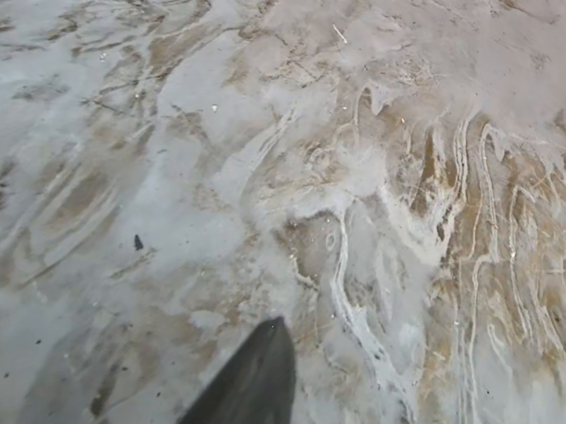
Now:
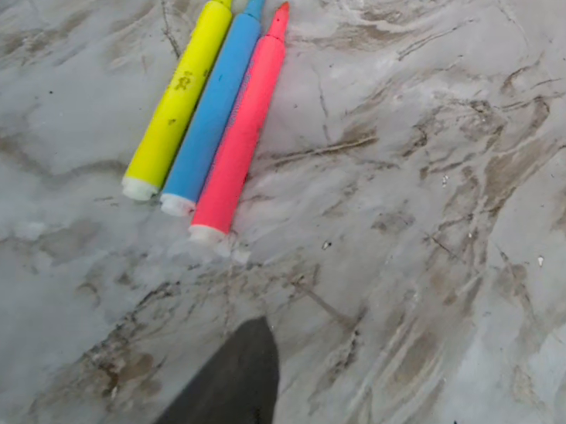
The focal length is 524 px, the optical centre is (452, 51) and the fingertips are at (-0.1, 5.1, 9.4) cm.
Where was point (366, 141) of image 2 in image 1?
out of view
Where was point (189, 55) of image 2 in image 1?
out of view
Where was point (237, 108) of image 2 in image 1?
out of view
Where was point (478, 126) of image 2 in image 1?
[136, 16]
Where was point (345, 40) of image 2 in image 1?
out of view
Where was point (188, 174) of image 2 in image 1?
out of view
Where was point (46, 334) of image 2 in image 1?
out of view
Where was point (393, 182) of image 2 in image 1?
[38, 60]
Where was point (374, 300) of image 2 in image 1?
[24, 156]
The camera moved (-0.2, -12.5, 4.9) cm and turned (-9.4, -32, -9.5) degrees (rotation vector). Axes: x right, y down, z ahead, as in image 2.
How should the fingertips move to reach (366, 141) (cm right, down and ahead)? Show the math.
In image 1: out of view, so can't triangulate
Estimated depth: about 27.0 cm
Right of the camera: about -4.4 cm
Down from the camera: about 4.3 cm
From the fingertips = (right, down, depth) - fingertips = (-4.4, 4.3, 27.0) - (-0.1, 5.1, 9.4) = (-4.3, -0.8, 17.6) cm
Is that point where the fingertips would close? no
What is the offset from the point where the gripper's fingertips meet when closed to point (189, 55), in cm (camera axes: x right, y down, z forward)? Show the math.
In image 1: out of view, so can't triangulate
Estimated depth: about 25.9 cm
Right of the camera = (x - centre x) * depth / focal length = (189 - 452) * 25.9 / 524 = -13.0 cm
Down from the camera = (y - centre y) * depth / focal length = (55 - 51) * 25.9 / 524 = 0.2 cm
From the fingertips = (right, down, depth) - fingertips = (-13.0, 0.2, 25.9) - (-0.1, 5.1, 9.4) = (-12.9, -4.9, 16.5) cm
Is that point where the fingertips would close? no
